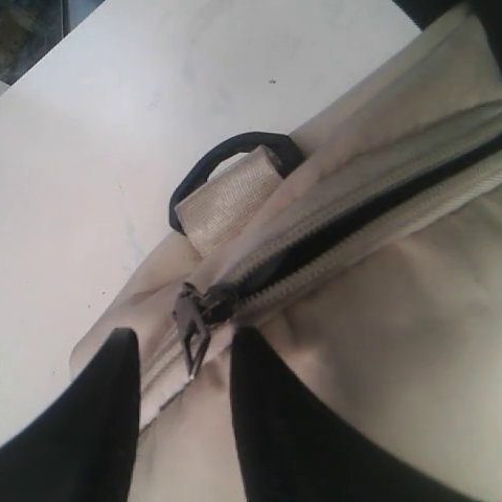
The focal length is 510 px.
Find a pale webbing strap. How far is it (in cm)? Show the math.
Pixel: (214, 213)
Edges: (186, 235), (275, 167)
Size in the image = √((275 − 186)² + (235 − 167)²) = 112 px
Real size ≈ 3.6 cm
Distance = focal length × real size / size in the image = 510 × 3.6 / 112 = 16.4 cm
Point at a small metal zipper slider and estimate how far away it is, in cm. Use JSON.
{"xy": [198, 313], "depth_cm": 12.1}
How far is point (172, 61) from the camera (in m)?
0.537
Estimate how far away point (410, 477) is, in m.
0.064
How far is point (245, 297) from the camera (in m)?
0.123
